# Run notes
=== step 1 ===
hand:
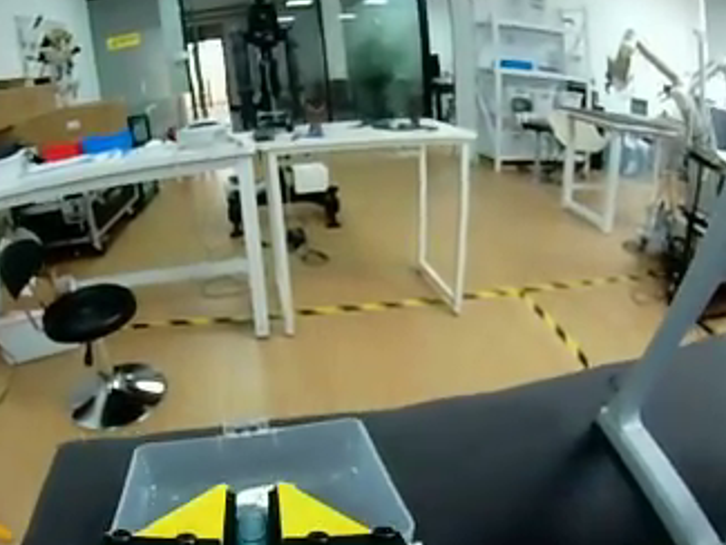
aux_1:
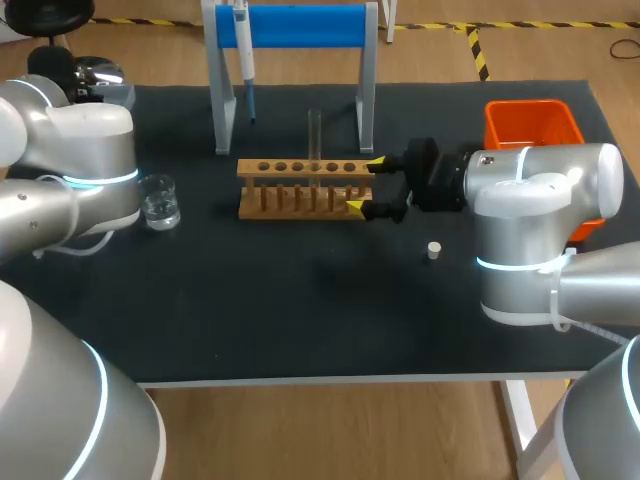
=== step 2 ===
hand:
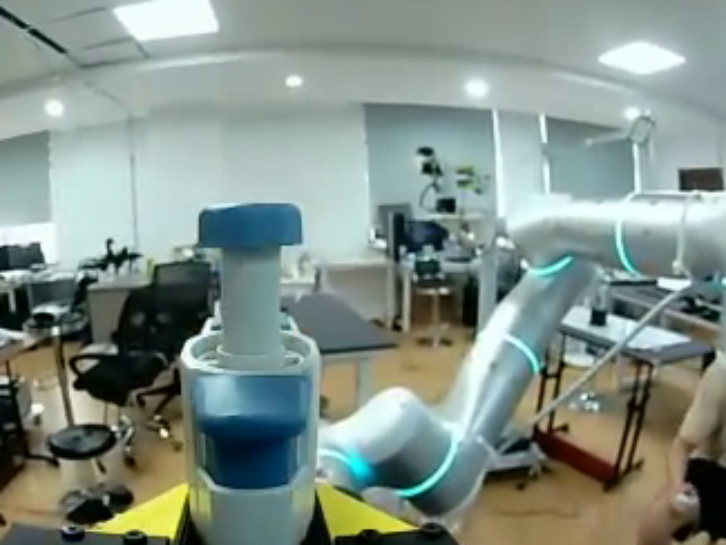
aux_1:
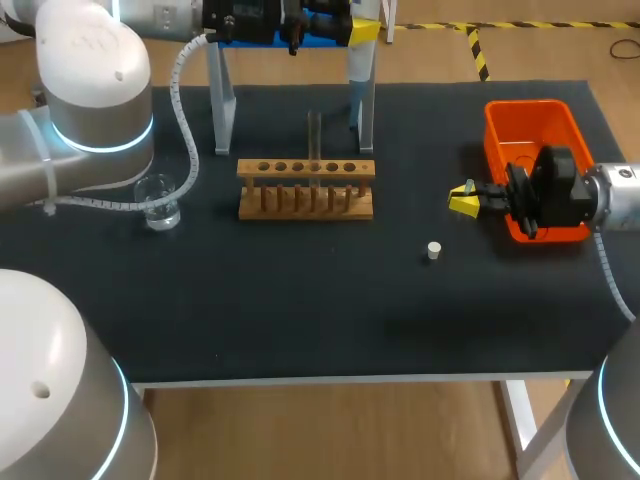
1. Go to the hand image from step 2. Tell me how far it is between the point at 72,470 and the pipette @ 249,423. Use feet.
8.3 feet
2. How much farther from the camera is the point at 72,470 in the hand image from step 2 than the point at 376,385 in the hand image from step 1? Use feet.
1.2 feet
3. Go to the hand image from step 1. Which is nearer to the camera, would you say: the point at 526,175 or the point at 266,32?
the point at 266,32
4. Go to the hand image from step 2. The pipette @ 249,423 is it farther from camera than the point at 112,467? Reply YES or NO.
NO
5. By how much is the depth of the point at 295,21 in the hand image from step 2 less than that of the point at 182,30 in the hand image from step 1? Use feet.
6.0 feet
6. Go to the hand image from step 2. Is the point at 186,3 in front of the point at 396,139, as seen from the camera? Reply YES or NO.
YES
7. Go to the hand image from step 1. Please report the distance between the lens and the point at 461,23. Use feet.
14.2 feet
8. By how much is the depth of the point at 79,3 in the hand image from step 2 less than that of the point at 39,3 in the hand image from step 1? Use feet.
3.3 feet
